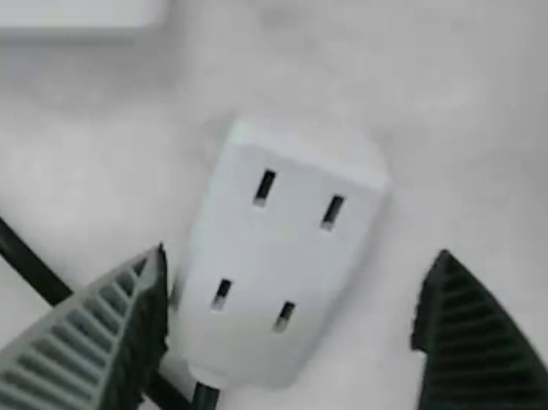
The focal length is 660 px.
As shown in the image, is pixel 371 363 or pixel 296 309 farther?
pixel 371 363

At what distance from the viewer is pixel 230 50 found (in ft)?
0.371

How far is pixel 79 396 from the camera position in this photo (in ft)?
0.306

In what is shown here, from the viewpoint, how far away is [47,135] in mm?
118

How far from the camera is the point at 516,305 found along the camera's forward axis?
0.139 meters

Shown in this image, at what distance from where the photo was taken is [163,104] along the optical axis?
0.117 meters

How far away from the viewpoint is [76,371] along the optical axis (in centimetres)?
9.8

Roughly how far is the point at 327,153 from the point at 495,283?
1.84 inches

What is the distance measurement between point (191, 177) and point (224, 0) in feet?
0.109

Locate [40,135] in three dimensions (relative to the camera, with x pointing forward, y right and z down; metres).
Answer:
(0.118, -0.043, -0.013)

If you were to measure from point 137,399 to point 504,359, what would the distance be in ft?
0.182

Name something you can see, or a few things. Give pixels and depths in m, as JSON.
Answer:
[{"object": "white double-socket tap", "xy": [279, 252], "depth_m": 0.117}]

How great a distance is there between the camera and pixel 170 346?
12.7cm

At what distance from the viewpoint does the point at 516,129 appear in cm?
12.2

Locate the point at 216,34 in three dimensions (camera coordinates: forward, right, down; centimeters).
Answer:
(11.1, -1.0, -2.9)

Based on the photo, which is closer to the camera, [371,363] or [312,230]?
[312,230]

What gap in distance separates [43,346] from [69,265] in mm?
32
